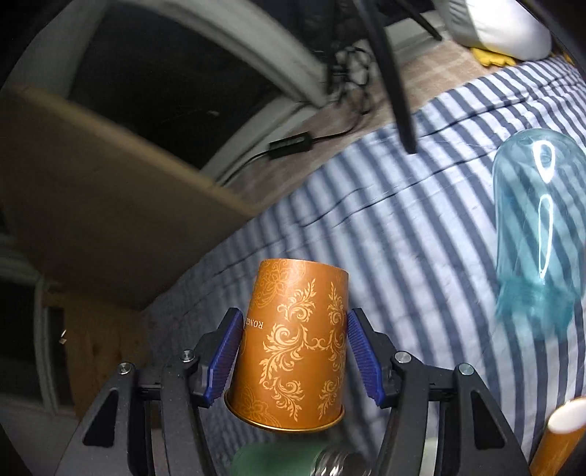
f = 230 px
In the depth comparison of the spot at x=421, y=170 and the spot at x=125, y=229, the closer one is the spot at x=421, y=170.
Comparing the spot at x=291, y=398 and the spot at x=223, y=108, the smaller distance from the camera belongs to the spot at x=291, y=398.
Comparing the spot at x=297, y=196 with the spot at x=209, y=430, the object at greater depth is the spot at x=209, y=430.
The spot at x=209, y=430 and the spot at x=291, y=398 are 35 cm apart.
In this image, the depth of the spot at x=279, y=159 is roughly 27 cm.
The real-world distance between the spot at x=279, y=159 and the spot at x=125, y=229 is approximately 27 cm.
